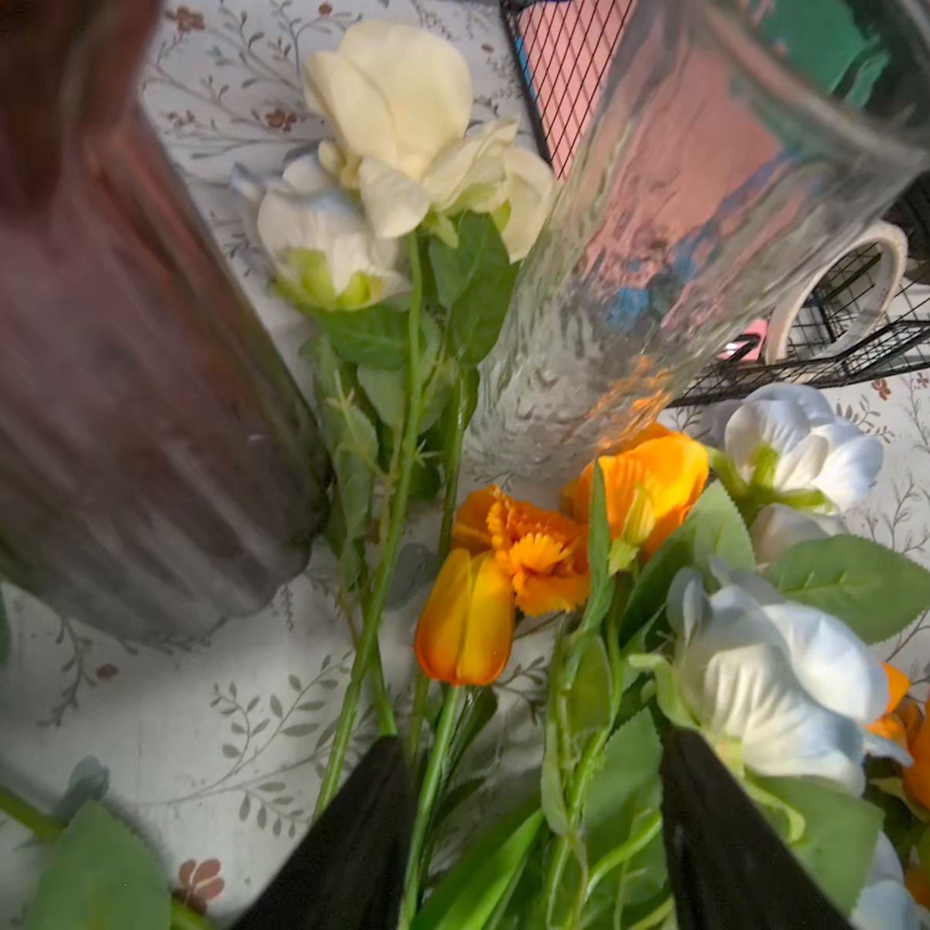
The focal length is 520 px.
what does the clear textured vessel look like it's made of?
It looks like glass.
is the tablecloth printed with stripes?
No, leafy sprigs and small flowers.
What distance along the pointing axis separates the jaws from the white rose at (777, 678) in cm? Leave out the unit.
4.6
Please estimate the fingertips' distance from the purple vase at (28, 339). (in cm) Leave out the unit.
9.9
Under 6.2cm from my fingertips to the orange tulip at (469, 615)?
No
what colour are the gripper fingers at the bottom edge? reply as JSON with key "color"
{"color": "black"}
